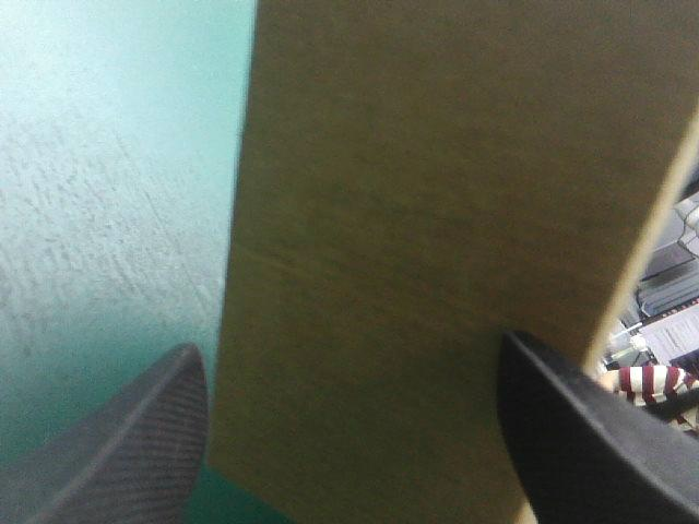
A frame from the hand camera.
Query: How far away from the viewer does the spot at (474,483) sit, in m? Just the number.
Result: 0.13
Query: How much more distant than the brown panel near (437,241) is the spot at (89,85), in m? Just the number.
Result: 0.27
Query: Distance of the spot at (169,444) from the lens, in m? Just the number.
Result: 0.10
